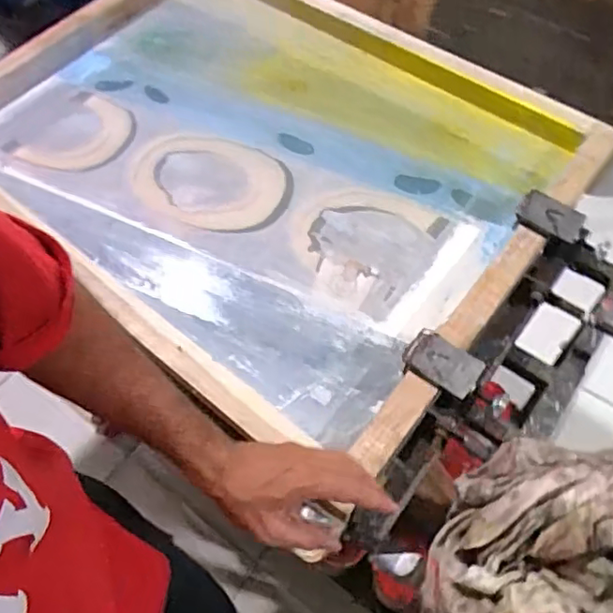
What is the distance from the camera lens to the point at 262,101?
97.1 cm

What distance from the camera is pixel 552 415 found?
2.399ft

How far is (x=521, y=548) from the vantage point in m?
0.591

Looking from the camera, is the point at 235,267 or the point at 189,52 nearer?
the point at 235,267

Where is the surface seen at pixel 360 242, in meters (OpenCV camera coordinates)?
(0.073, -0.088, 0.817)

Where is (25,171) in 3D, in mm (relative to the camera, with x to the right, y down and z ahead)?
(-423, -204, 894)

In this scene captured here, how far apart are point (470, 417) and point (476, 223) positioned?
0.899 feet

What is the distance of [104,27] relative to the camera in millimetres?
1042

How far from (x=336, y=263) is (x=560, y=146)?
1.285 ft

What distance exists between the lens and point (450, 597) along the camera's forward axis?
0.603 meters

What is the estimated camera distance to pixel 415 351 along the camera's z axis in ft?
2.263

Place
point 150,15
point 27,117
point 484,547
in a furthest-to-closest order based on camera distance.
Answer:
point 150,15 → point 27,117 → point 484,547

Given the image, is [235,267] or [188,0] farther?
[188,0]

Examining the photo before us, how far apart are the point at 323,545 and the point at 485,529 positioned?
199 mm

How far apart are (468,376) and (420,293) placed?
155 millimetres

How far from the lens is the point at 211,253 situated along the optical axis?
819mm

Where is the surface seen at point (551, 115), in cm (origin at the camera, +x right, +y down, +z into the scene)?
(37.3, -29.1, 90.6)

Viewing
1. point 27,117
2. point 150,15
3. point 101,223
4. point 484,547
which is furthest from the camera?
point 150,15

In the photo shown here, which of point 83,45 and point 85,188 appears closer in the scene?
point 85,188

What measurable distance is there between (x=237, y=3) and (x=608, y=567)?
105.3 cm

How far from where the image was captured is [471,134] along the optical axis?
935 mm

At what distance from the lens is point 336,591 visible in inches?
50.27

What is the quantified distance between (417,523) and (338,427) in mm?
428
